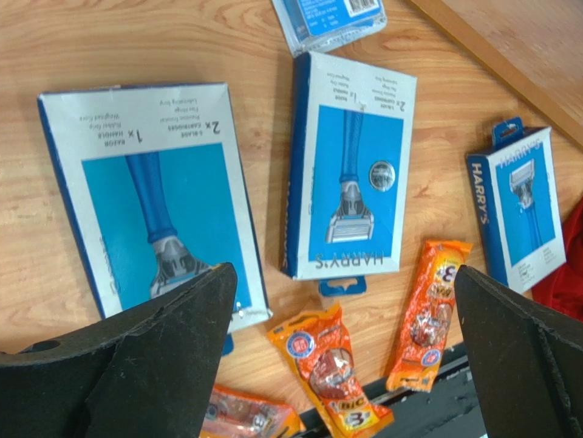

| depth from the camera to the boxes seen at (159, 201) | 28 cm |
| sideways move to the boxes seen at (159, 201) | 13 cm to the left |
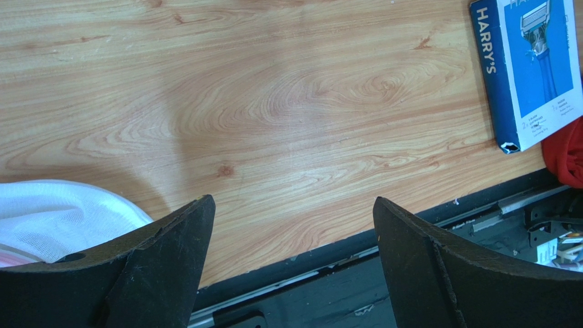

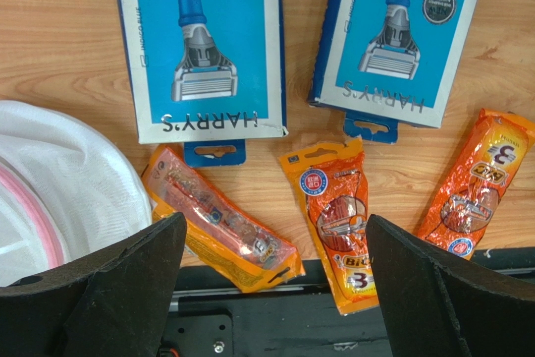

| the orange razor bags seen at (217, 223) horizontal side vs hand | left |
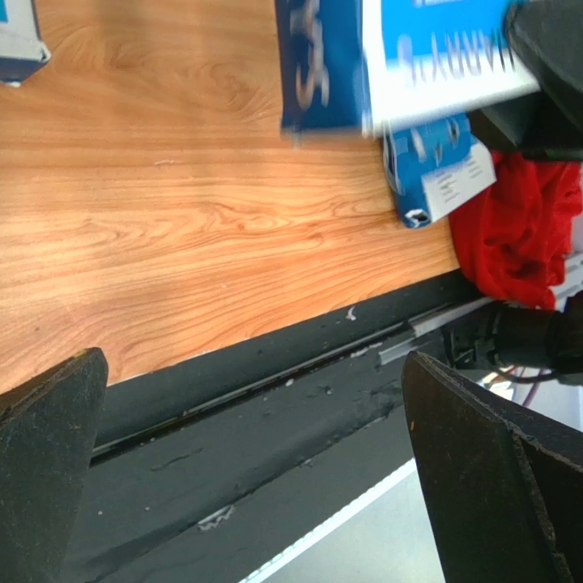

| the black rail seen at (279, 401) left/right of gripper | right |
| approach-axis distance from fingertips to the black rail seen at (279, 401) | 10 cm |
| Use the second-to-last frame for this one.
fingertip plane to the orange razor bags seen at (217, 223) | 7 cm |
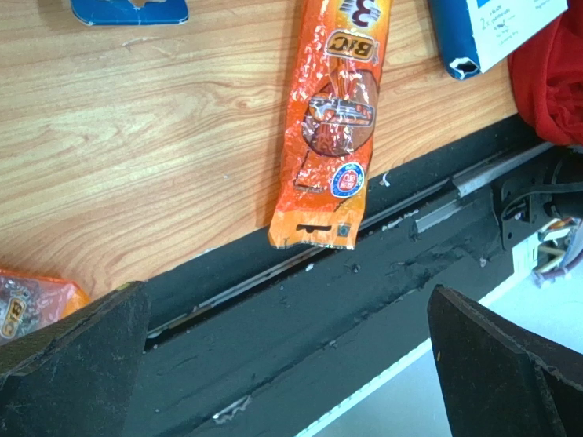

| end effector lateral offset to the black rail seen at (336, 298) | 3 cm to the right |
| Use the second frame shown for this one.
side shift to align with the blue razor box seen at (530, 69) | 28 cm to the right |
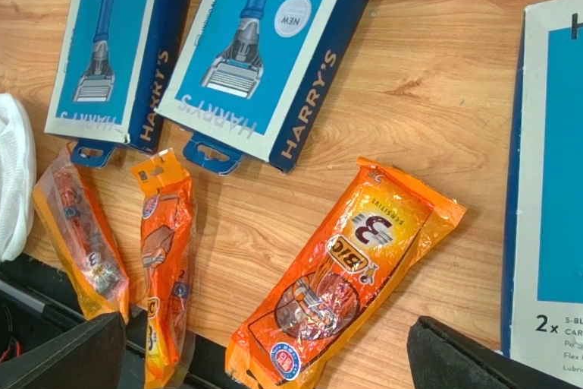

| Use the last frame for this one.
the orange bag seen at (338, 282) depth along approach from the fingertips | 10 cm |
